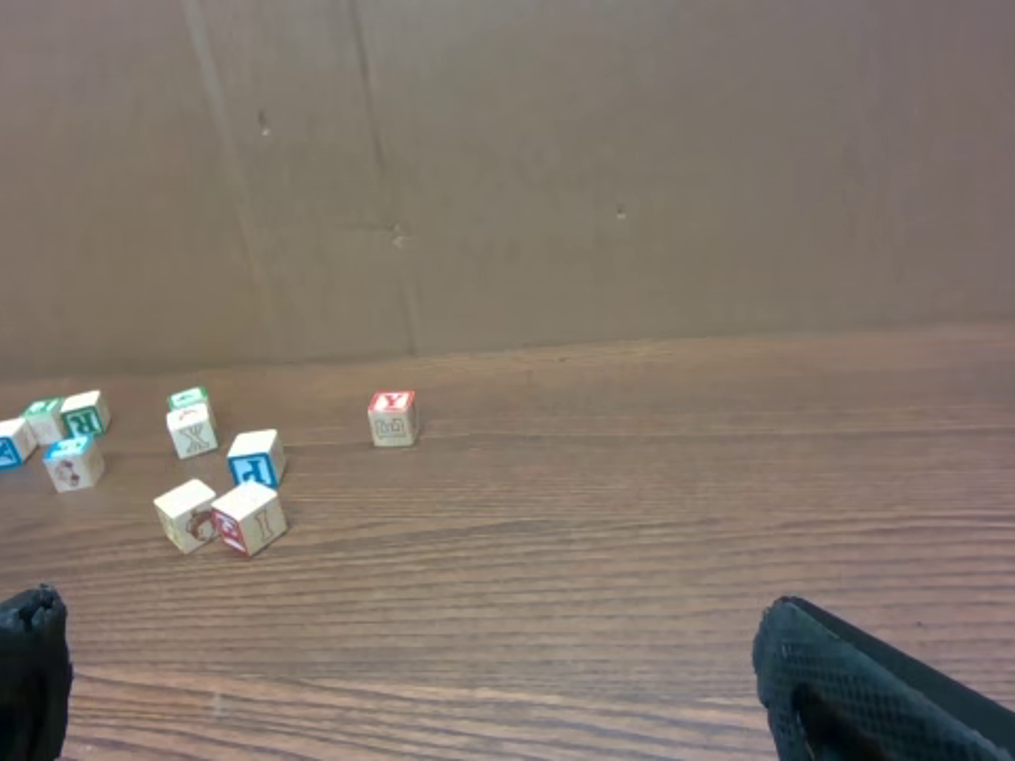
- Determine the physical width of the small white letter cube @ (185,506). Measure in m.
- 0.032 m.
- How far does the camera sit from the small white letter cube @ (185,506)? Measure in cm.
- 42.5 cm.
